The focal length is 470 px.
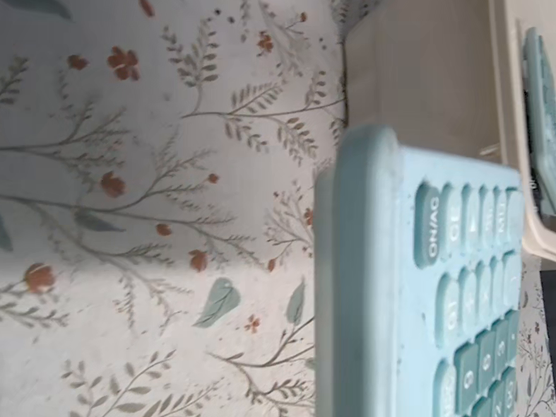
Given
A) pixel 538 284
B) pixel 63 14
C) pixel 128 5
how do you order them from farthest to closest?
pixel 538 284
pixel 128 5
pixel 63 14

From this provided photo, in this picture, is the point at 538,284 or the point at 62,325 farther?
the point at 538,284

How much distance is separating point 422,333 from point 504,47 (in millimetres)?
216

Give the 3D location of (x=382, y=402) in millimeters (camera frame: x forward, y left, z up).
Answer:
(67, -16, -27)

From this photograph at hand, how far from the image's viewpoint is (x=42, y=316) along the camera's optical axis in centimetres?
21.4

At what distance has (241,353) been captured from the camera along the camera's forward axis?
27.4cm

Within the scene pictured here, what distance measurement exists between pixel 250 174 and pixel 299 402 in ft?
0.455

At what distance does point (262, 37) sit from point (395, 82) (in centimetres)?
9.4

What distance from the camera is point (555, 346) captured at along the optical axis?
0.682 metres

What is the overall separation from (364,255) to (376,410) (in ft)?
0.071

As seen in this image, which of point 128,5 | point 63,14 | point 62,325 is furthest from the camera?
point 128,5

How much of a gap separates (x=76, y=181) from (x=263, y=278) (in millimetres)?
114

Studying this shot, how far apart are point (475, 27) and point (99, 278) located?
0.242m

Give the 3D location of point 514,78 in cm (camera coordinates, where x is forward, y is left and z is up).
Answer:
(25.1, -13.0, 6.6)

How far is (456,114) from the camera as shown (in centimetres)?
28.2

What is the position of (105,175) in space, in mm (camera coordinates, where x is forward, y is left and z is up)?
(244, 79, 13)

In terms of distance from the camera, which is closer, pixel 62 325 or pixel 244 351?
pixel 62 325

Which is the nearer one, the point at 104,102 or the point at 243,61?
the point at 104,102

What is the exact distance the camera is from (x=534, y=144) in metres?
0.331

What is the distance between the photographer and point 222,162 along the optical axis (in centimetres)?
29.3

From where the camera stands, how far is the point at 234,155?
300 mm

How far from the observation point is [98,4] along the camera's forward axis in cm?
26.0

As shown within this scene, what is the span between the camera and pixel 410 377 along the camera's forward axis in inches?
3.45
